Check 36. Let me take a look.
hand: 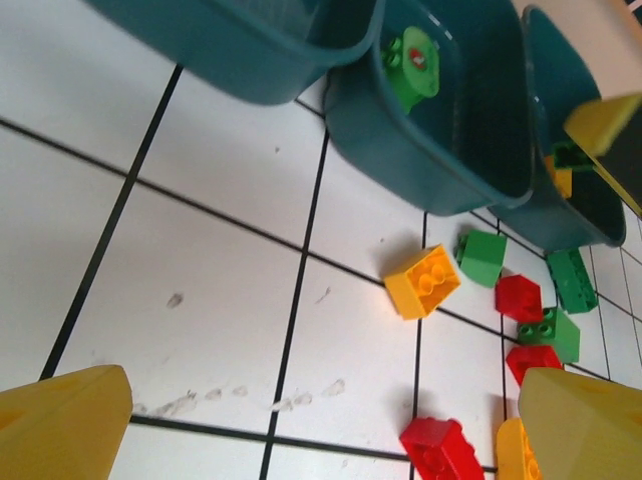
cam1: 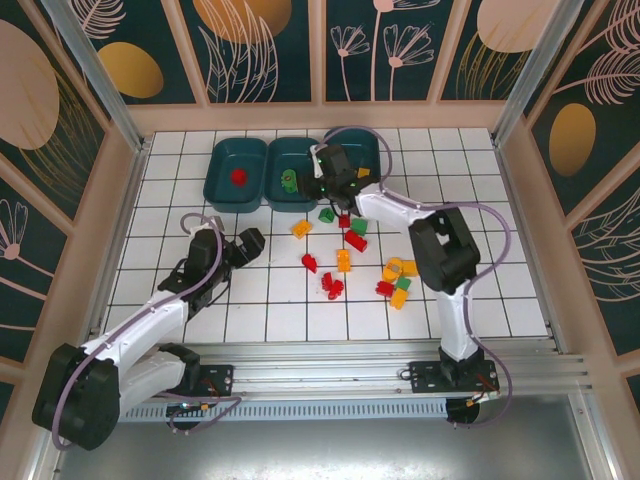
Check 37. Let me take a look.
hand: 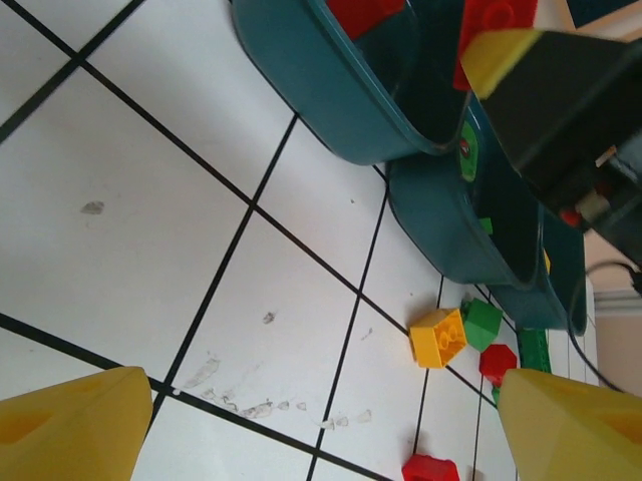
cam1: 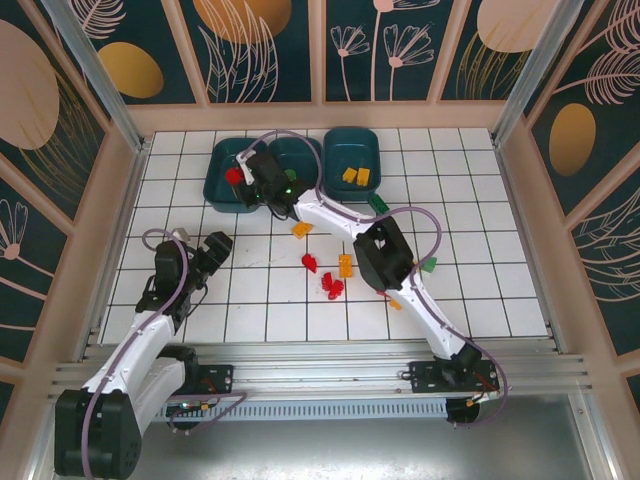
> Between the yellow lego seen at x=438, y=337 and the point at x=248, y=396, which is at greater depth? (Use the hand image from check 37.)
In terms of distance to the camera, between the yellow lego seen at x=438, y=337 and the point at x=248, y=396 the larger belongs to the yellow lego seen at x=438, y=337.
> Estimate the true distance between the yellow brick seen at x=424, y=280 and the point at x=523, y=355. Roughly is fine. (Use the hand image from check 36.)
A string stretched from the yellow brick seen at x=424, y=280 to the point at x=523, y=355 would measure 13 centimeters.
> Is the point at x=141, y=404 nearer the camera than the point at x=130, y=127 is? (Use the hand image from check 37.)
Yes
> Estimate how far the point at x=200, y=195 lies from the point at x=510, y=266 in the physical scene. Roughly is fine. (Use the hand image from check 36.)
The actual distance between the point at x=510, y=266 and the point at x=200, y=195 is close to 29 centimeters.
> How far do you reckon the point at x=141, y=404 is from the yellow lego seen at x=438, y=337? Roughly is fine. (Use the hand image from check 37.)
Straight-line distance, the point at x=141, y=404 to the yellow lego seen at x=438, y=337: 24 centimeters.
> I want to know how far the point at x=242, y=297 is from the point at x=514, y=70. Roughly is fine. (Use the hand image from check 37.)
A straight line from the point at x=242, y=297 to the point at x=514, y=70 would be 16 centimeters long.
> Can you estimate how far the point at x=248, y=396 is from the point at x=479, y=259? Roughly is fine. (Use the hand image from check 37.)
The point at x=479, y=259 and the point at x=248, y=396 are 20 centimeters apart.
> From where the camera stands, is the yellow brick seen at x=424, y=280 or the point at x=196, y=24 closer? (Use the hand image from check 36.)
Out of the yellow brick seen at x=424, y=280 and the point at x=196, y=24, closest to the camera is the point at x=196, y=24.
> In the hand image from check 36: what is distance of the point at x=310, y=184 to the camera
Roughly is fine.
The image puts the point at x=310, y=184 at a depth of 25 centimeters.
